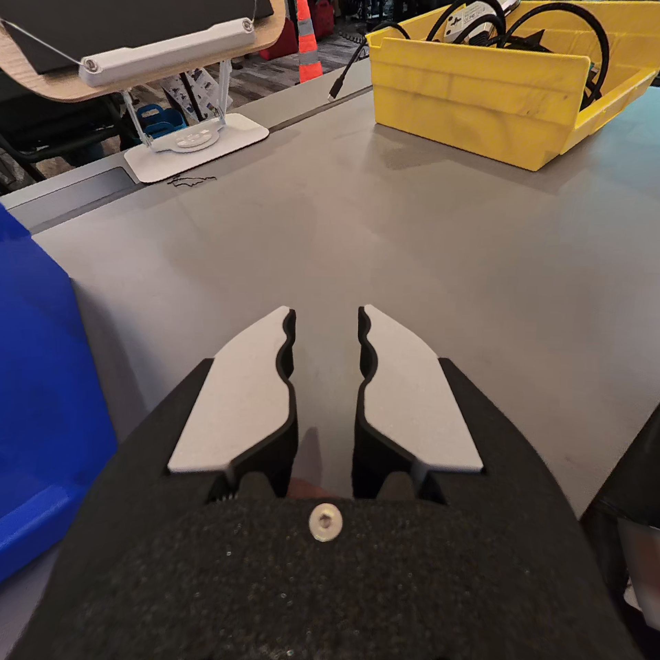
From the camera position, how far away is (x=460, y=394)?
3.13 inches

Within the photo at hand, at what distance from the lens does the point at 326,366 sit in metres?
0.212

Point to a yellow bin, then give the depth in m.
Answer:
(475,107), 0.327 m

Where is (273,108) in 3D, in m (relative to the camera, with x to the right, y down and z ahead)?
(-0.113, -0.440, 0.550)

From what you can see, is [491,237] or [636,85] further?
[636,85]

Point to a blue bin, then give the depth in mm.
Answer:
(43,375), 158 mm

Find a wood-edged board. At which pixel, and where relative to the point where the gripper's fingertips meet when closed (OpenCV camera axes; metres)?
[268,33], offset (-0.082, -0.394, 0.233)

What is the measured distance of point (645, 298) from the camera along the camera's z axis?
215 mm

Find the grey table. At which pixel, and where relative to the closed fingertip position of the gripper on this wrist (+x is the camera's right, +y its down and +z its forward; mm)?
[357,232], offset (31, -97, 158)

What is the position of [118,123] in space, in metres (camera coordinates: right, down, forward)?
(-1.011, -0.985, 1.321)

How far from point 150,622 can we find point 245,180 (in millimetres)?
447

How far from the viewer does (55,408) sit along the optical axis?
152 millimetres

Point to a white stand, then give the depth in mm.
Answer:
(196,143), 462 mm

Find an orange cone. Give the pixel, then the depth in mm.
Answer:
[307,43], 1526 mm

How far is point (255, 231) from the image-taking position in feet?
1.058

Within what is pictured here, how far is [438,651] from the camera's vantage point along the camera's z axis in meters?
0.036

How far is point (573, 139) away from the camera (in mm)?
289

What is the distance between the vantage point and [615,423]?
16.8 centimetres

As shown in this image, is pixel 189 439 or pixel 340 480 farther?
pixel 340 480

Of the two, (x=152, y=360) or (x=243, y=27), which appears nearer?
(x=152, y=360)

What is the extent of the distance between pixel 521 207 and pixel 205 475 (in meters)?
0.368

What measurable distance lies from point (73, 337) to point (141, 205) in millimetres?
248

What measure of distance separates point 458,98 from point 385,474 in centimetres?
43.7
